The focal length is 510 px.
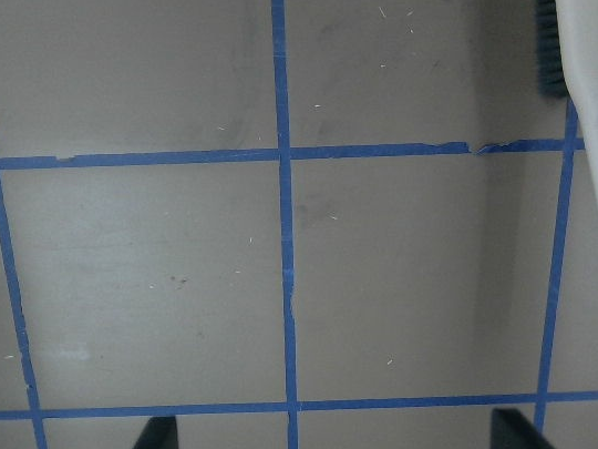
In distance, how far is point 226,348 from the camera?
471mm

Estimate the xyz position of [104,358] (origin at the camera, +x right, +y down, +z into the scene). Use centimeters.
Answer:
(-18.0, 12.4, 47.1)

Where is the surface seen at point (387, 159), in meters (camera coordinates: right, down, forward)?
(0.073, -0.054, 0.431)

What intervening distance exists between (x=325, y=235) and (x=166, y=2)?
0.224 metres

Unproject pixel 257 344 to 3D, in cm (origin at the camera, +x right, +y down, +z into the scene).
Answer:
(-3.8, 11.0, 47.0)

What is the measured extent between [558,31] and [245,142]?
24.5 centimetres

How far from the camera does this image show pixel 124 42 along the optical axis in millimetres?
405

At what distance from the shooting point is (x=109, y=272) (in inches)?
17.73

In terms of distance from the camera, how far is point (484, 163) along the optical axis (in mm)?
434

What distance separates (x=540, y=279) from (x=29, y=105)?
1.509 feet

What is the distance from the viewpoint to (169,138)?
0.423 meters

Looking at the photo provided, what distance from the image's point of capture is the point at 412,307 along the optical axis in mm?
464

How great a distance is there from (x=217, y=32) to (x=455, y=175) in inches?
8.88

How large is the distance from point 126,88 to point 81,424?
0.319m

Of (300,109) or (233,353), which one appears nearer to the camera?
(300,109)

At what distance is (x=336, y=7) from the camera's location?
1.319ft

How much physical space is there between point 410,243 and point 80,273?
291 millimetres

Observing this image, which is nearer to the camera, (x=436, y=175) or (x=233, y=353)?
(x=436, y=175)

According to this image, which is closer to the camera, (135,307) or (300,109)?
(300,109)

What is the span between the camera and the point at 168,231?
44.2 centimetres

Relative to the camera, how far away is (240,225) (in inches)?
17.42
